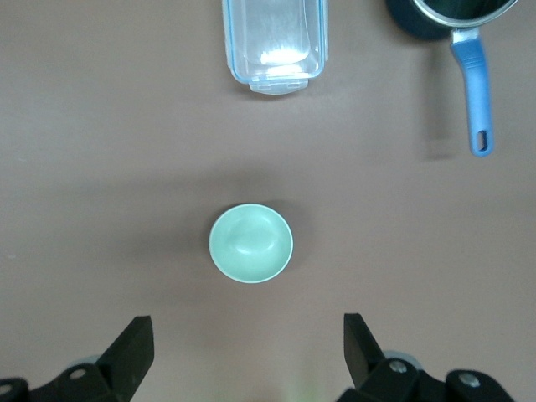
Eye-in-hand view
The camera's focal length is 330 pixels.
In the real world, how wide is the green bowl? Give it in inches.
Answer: Approximately 5.5 in.
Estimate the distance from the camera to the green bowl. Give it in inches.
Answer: Approximately 22.3 in.
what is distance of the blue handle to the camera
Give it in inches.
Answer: Approximately 17.0 in.
